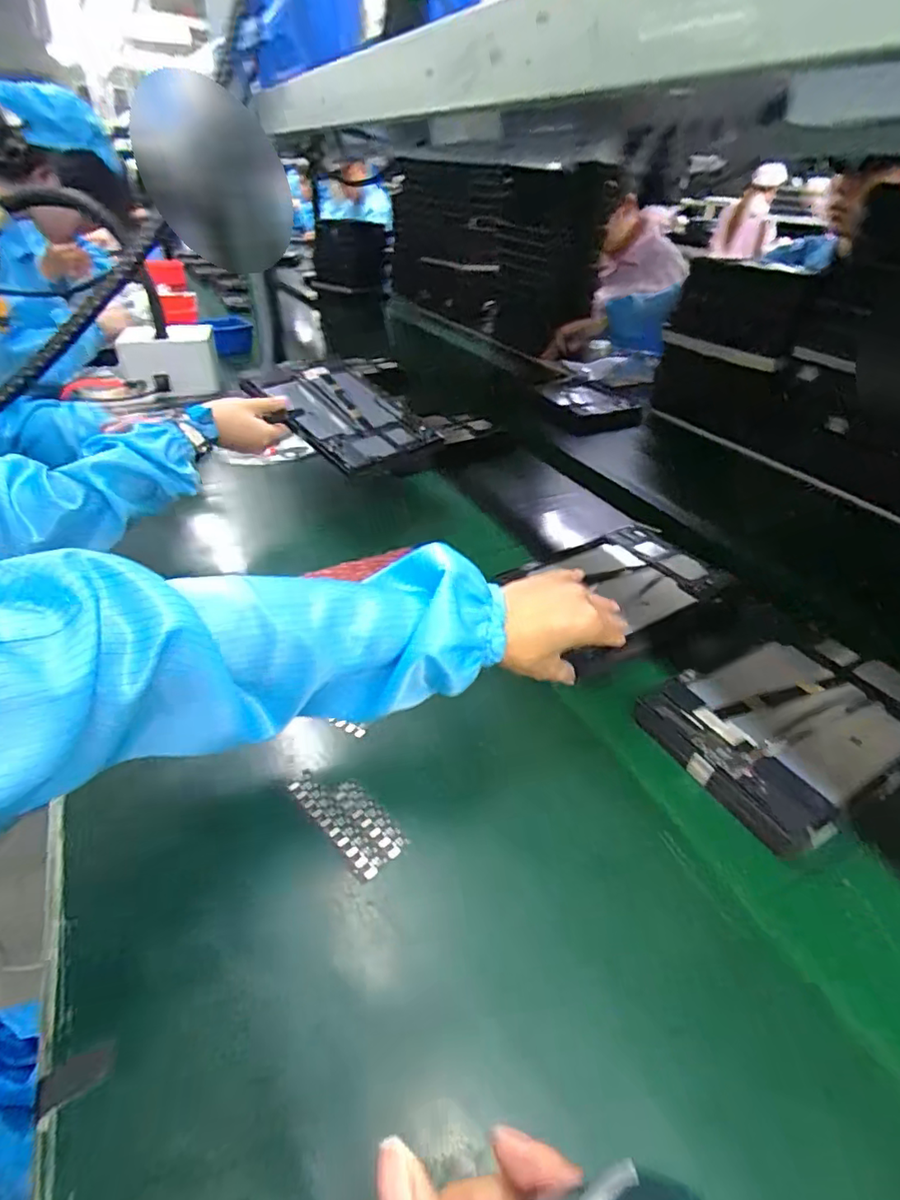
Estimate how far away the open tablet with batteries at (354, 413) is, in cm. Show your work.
Endpoints: (240, 380), (441, 445)
Physical span ≈ 27.5 cm
Span in pixels = sqrt((441 - 240)^2 + (445 - 380)^2) = 211 px
Focal length ≈ 560 px
Depth = focal length * physical span / span in pixels = 560 * 27.5 / 211 = 73.0 cm
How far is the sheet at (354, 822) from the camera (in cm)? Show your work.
Endpoints: (307, 774), (383, 869)
Physical span ≈ 8.9 cm
Span in pixels = sqrt((383 - 307)^2 + (869 - 774)^2) = 122 px
Depth = focal length * physical span / span in pixels = 560 * 8.9 / 122 = 40.9 cm
